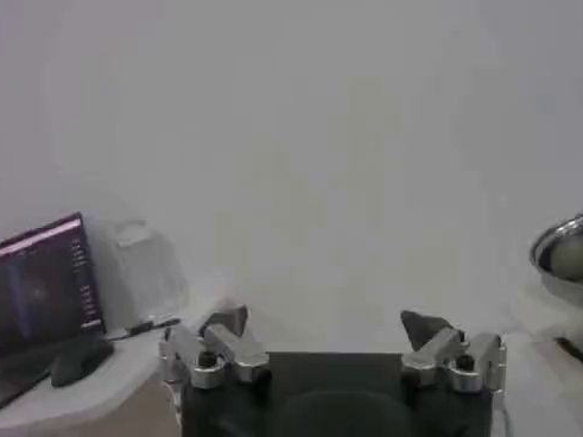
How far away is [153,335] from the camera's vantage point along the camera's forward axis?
26.84 inches

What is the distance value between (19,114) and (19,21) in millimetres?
186

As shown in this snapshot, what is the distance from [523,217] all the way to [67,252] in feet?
2.873

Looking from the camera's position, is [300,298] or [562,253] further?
[300,298]

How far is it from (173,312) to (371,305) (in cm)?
38.0

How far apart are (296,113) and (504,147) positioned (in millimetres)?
352

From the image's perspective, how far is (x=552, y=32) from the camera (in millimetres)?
563

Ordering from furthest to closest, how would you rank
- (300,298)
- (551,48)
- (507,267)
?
(300,298) → (507,267) → (551,48)

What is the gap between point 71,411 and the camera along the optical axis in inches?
18.94

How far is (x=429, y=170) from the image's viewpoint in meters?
0.655

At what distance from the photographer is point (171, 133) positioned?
770 mm

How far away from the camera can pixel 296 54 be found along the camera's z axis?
0.681 metres

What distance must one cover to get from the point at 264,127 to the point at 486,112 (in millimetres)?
377

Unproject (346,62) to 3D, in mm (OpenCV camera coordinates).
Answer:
(94, -265, 660)

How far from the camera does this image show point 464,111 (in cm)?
62.1

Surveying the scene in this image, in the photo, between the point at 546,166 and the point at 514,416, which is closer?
the point at 514,416

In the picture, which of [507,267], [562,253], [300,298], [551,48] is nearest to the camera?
[562,253]

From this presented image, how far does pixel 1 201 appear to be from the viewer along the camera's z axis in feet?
2.964

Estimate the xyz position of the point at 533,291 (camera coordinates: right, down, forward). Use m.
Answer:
(0.224, 0.067, 0.351)

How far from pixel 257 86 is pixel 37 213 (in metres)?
0.574

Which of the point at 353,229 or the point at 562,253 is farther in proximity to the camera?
the point at 353,229

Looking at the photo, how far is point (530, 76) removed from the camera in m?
0.585

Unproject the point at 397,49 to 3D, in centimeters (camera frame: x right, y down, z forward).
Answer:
(17.4, -27.7, 63.2)
